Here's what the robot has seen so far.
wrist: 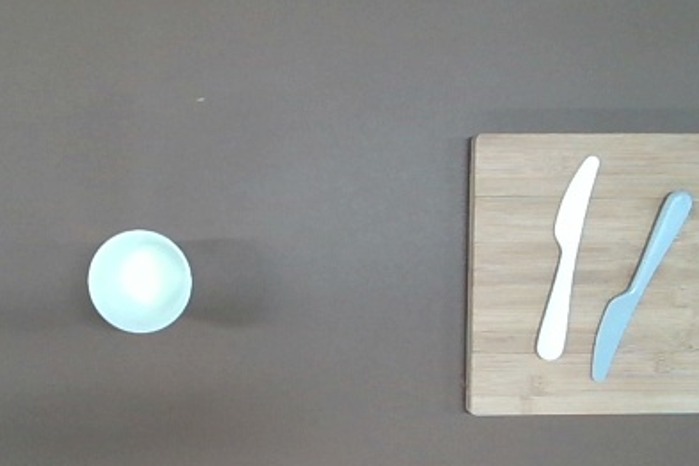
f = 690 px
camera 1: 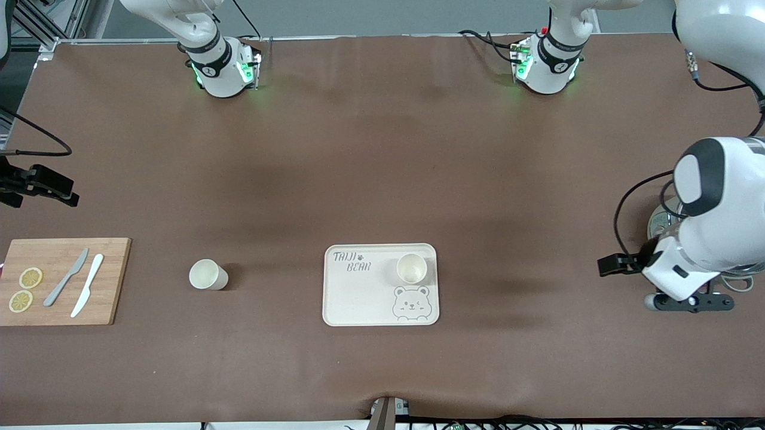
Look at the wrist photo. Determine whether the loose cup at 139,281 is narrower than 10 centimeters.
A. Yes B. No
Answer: A
